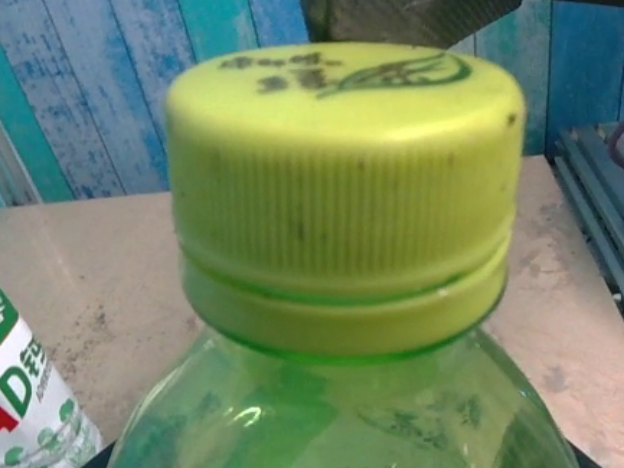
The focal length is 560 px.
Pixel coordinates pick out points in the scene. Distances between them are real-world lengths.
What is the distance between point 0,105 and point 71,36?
0.155 m

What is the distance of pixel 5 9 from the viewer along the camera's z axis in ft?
2.248

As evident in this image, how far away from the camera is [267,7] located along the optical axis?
0.635 metres

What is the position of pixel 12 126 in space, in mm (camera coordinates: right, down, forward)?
(-403, -145, 773)

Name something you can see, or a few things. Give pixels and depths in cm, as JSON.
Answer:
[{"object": "green bottle", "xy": [346, 450], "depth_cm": 5.9}, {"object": "cap", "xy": [343, 190], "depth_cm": 4.9}]

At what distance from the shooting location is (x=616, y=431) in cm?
31.8

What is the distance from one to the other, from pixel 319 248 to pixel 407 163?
11mm

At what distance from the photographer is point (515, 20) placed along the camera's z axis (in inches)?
23.91

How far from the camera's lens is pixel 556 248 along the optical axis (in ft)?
1.559

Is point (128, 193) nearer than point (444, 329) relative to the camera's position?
No

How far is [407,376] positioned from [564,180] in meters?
0.584

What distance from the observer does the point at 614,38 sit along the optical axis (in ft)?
1.973

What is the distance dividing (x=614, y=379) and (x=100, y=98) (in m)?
0.656

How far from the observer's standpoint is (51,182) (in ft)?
2.671

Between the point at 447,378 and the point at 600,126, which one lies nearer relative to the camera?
the point at 447,378

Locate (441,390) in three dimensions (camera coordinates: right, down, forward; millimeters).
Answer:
(14, 18, 62)

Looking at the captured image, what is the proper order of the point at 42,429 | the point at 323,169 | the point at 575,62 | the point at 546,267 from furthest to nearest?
the point at 575,62 → the point at 546,267 → the point at 42,429 → the point at 323,169

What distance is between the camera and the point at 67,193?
2.694ft
